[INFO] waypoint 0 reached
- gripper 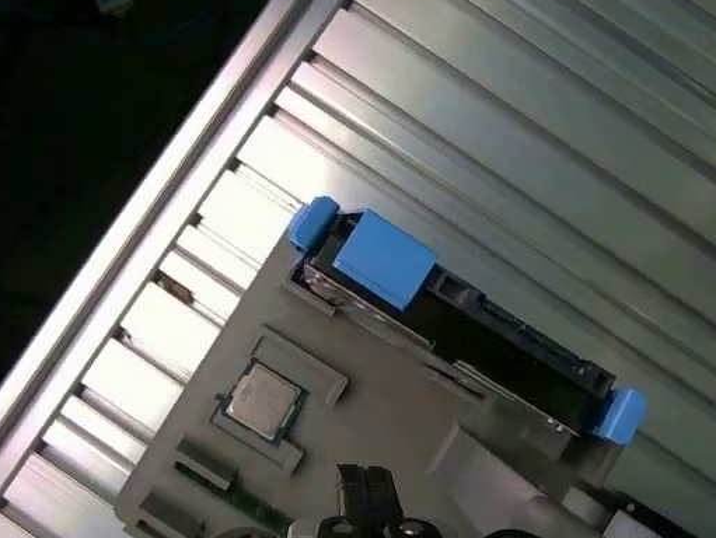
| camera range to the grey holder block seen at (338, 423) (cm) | 31.4 |
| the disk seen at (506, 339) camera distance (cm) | 17.4 |
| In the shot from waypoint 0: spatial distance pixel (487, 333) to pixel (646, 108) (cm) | 24.9 |
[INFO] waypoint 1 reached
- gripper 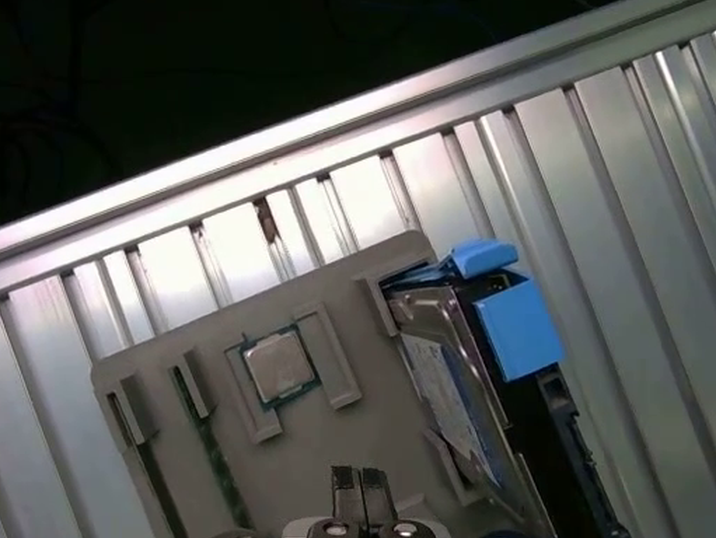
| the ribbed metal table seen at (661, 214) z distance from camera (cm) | 34.7 |
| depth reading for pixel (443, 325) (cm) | 19.5 |
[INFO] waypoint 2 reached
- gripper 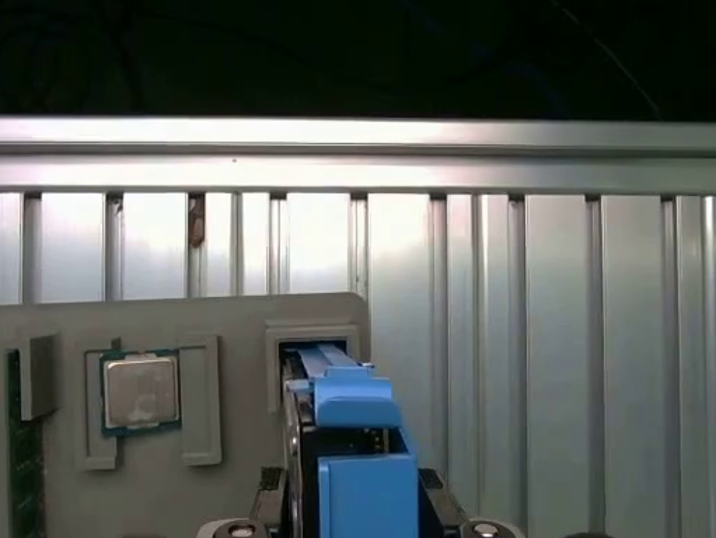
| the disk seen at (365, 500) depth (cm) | 10.7 |
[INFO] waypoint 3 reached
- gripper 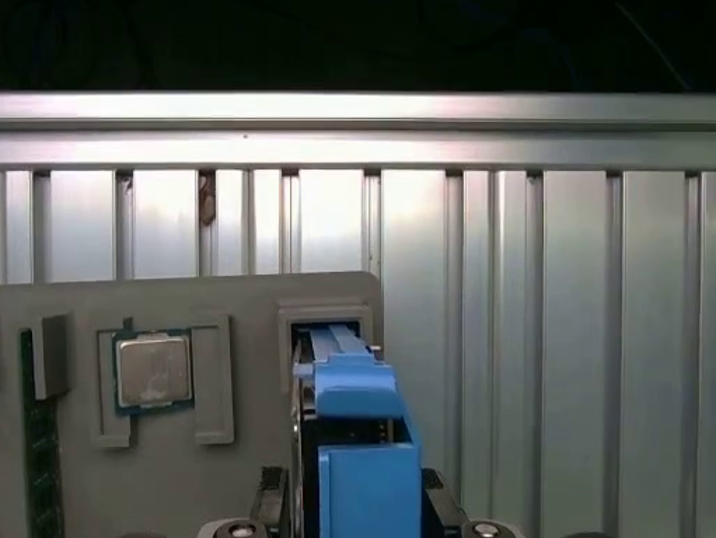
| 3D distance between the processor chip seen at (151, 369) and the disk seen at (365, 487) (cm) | 16.7 |
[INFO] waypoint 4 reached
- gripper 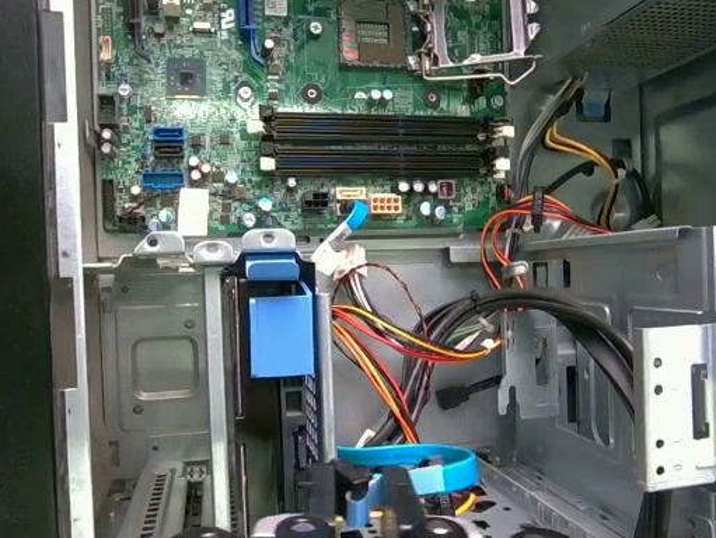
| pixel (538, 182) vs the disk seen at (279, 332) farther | pixel (538, 182) |
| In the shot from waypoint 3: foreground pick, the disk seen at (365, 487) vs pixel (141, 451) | disk seen at (365, 487) |
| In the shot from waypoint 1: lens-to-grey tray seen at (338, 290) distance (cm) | 31.7 |
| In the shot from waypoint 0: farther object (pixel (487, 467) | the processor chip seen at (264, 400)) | processor chip seen at (264, 400) |
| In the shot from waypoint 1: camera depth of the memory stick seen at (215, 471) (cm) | 28.1 |
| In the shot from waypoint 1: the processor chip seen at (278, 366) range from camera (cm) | 30.3 |
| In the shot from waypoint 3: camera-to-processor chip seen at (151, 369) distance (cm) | 24.5 |
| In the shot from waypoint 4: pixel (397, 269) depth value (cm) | 34.8 |
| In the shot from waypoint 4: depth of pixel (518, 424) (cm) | 35.7 |
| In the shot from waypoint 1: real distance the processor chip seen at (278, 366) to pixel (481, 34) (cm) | 112.3 |
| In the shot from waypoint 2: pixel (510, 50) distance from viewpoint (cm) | 116.7 |
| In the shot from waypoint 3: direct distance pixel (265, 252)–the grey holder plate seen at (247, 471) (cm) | 10.4 |
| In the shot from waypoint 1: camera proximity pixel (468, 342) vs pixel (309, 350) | pixel (468, 342) |
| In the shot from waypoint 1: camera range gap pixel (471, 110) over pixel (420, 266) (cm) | 5.2 |
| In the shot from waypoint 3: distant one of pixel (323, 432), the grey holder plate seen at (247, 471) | grey holder plate seen at (247, 471) |
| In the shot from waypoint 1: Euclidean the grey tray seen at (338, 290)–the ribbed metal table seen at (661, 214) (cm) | 20.3 |
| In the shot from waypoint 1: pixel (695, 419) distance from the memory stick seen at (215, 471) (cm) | 28.4 |
